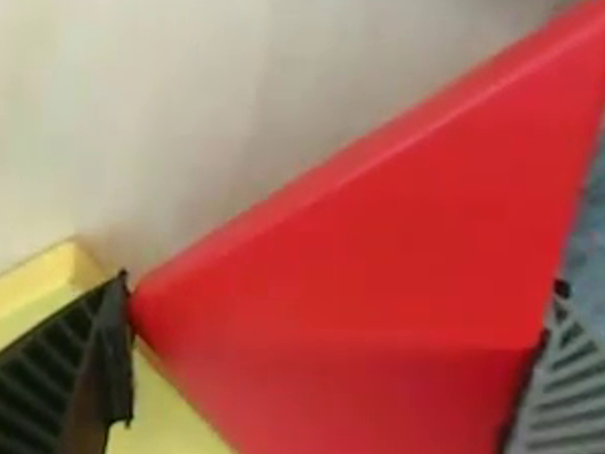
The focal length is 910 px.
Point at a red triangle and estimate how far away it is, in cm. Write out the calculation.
Position in the image: (349, 327)
Edges: (222, 227), (540, 326)
Size in the image = sqrt((540 - 222)^2 + (326 - 227)^2) = 333 px
True size ≈ 3.8 cm
Depth = focal length * true size / size in the image = 910 * 3.8 / 333 = 10.4 cm
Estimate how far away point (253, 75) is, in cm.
11.4
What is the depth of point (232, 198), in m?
0.125
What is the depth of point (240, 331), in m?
0.113
